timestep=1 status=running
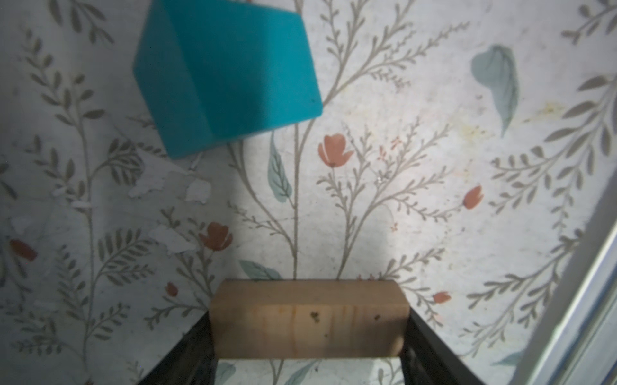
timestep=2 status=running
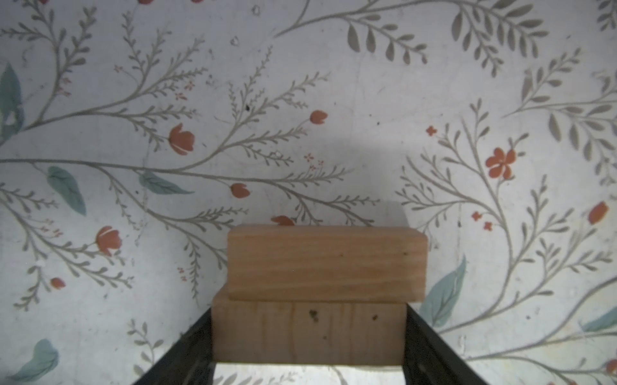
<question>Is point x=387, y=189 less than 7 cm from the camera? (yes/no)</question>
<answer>no</answer>
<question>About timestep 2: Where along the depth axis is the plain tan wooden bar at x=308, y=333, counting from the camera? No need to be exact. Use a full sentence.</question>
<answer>Along the camera's viewing axis, the plain tan wooden bar at x=308, y=333 is 8 cm out.</answer>
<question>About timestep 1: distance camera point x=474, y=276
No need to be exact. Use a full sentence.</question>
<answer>Relative to the camera, point x=474, y=276 sits at a depth of 9 cm.</answer>
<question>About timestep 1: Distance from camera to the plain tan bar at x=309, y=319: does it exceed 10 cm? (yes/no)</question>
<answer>no</answer>
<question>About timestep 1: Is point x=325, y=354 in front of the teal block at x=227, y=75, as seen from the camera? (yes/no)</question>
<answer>no</answer>
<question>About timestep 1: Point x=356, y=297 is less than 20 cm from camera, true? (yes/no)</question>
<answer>yes</answer>
